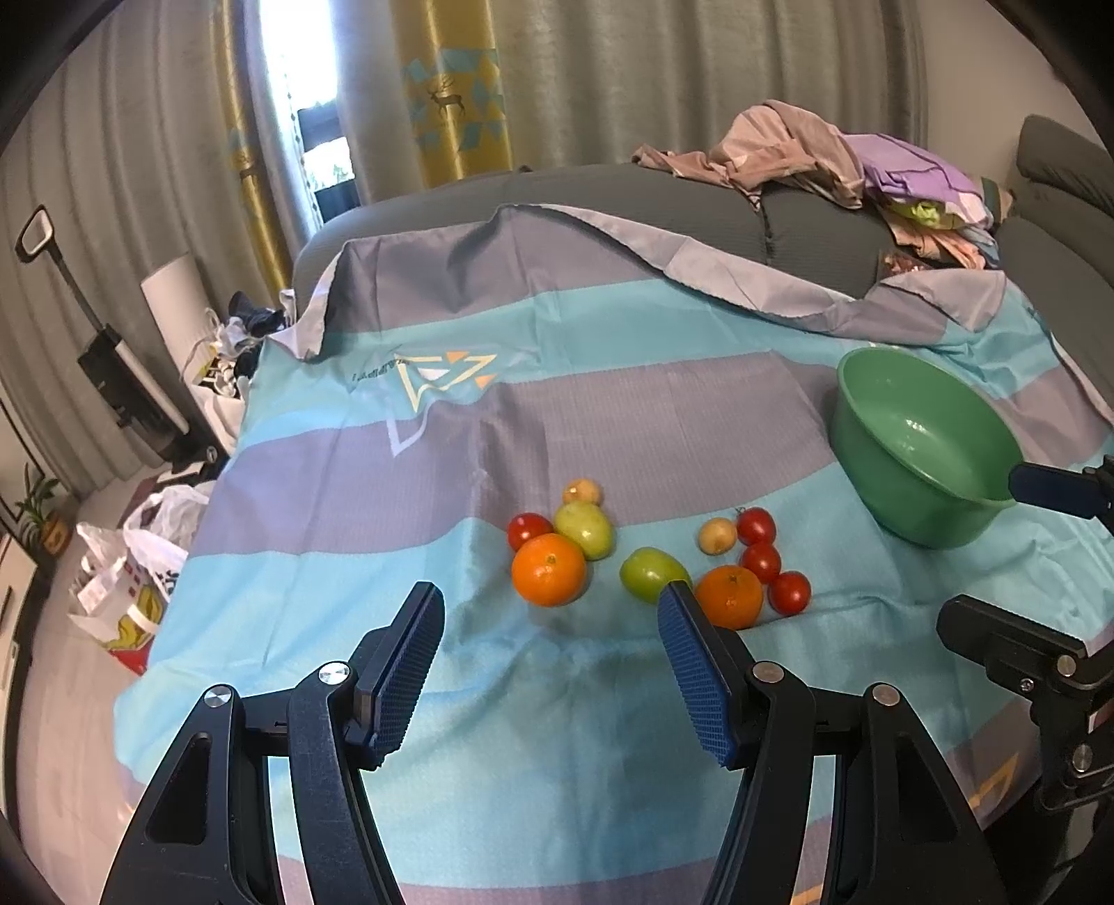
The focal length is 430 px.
Query: Suppose a fan blew on the green bowl @ column 922, row 447 from the side that faces away from the centre of the picture. Which way would it get pushed, right or left?
Result: left
Query: Pushing the green bowl @ column 922, row 447 rightward: does that bring it nearer the image centre?
Result: no
